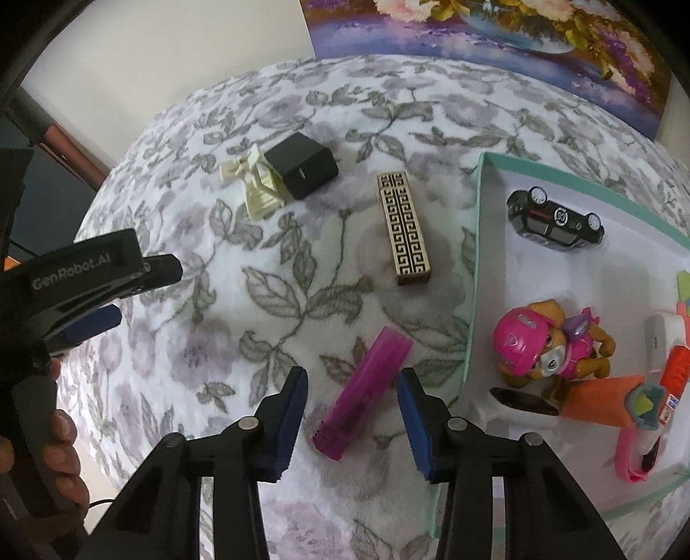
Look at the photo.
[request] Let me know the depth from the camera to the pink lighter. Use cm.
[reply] About 13.6cm.
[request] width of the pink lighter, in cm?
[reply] About 2.0cm.
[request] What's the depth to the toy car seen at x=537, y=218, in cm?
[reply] About 12.4cm.
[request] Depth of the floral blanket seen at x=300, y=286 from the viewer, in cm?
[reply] About 17.5cm.
